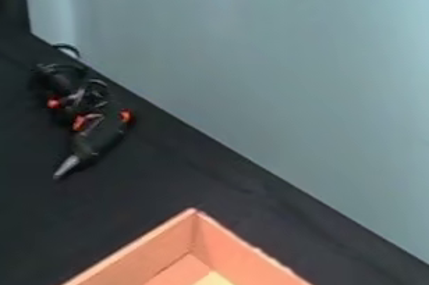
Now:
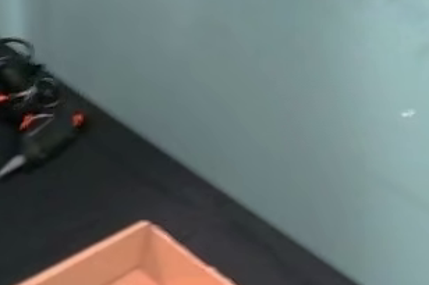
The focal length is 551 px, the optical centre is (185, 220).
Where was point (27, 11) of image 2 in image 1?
[77, 15]
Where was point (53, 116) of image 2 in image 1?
[103, 115]
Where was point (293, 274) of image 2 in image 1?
[343, 250]
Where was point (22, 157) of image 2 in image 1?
[77, 157]
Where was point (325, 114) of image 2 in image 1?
[375, 86]
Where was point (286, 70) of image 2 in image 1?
[332, 45]
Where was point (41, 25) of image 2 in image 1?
[91, 27]
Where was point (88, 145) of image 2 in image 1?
[138, 139]
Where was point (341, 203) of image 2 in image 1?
[400, 175]
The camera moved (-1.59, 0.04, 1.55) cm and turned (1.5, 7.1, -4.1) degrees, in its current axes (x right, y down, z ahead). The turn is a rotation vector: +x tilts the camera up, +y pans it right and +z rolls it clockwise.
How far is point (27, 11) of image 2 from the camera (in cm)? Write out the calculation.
In image 1: (77, 15)
Lens distortion: small
Corrected for the turn = (77, 15) rotated by (-1.5, -7.1, 4.1) degrees = (20, 15)
Parallax in x = 20 - 27 = -7 px, too small to triangulate
Depth ~ 102.6 cm
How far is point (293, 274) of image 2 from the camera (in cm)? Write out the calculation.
In image 1: (343, 250)
Lens distortion: small
Corrected for the turn = (343, 250) rotated by (-1.5, -7.1, 4.1) degrees = (269, 272)
Parallax in x = 269 - 293 = -24 px
Pixels from centre = 269 - 185 = 84 px
Depth = (focal length * move right - pixels from centre * move ahead) / parallax = (551 * (-1.59) - 84 * 1.55) / (-24) = (-876.09 - 130.2) / (-24) = -1006.29 / (-24) = 41.9 cm
